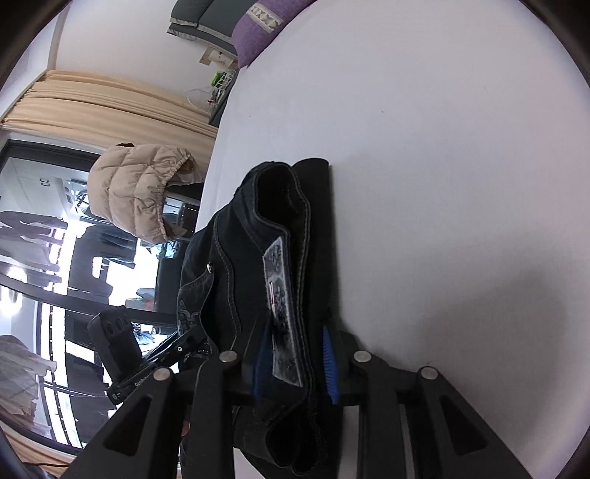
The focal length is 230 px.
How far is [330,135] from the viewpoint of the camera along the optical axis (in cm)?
18.9

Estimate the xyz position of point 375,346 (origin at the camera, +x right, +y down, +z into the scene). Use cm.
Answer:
(4.6, 5.3, 11.8)

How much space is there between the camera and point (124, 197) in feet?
2.98

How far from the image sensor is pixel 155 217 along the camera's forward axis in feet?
3.43

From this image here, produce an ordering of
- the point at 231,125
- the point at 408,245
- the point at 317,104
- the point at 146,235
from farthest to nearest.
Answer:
1. the point at 146,235
2. the point at 231,125
3. the point at 317,104
4. the point at 408,245

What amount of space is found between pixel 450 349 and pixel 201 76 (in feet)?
7.40

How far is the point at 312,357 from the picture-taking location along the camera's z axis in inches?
4.39

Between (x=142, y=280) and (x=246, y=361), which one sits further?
(x=142, y=280)

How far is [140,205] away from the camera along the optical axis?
38.21 inches

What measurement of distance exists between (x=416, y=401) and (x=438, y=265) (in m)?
0.07

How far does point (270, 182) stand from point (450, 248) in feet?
0.42

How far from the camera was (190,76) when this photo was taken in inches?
53.85

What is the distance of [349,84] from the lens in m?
0.18

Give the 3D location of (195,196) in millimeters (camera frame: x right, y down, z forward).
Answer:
(-643, -377, 1326)

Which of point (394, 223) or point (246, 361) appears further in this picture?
point (394, 223)

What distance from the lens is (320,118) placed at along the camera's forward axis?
0.21 metres

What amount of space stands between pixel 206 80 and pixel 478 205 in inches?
86.76

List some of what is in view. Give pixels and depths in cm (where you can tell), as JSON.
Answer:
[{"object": "grey label", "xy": [281, 313]}, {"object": "beige puffer jacket", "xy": [136, 192], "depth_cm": 93.5}]
